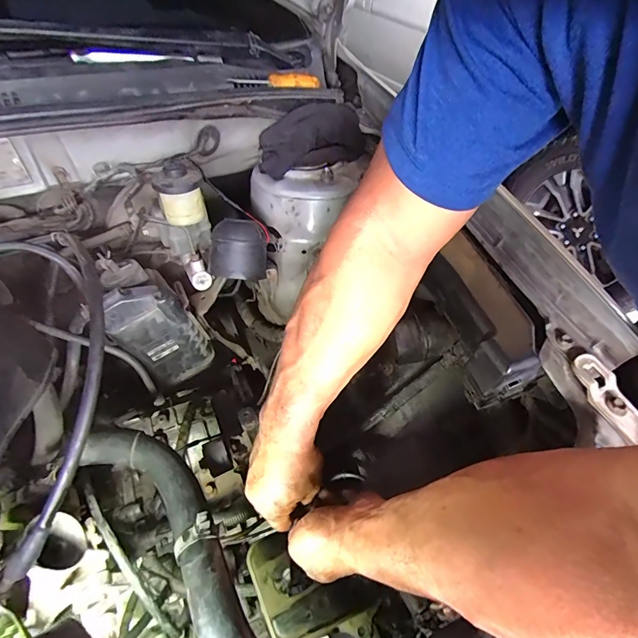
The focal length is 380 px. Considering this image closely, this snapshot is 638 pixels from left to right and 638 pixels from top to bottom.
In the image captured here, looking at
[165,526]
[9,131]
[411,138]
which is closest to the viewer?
[411,138]

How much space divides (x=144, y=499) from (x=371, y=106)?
0.688 meters

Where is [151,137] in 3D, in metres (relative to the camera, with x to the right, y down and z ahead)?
(-0.206, -0.224, 0.473)

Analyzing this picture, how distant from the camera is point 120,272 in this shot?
51.0 cm

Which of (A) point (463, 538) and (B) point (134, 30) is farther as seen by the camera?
(B) point (134, 30)

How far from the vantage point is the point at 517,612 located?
0.182m

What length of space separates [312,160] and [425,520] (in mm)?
472

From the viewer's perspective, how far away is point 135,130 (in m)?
0.456

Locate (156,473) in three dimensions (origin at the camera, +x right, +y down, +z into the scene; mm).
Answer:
(-185, 175, 436)

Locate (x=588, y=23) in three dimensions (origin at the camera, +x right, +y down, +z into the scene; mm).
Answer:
(127, -139, 181)

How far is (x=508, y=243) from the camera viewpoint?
0.420 meters

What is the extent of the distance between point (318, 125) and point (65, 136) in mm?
329

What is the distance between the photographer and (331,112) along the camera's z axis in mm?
586

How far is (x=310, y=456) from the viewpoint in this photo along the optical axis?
396mm

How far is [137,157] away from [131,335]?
0.750 ft

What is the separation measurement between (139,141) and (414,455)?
53.7 centimetres

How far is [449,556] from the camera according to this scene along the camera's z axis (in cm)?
22.4

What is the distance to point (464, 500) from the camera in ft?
0.771

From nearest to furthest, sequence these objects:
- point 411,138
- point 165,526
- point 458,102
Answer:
1. point 458,102
2. point 411,138
3. point 165,526

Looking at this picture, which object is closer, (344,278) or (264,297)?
(344,278)

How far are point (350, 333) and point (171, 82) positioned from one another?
0.392m

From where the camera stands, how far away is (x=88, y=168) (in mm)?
477
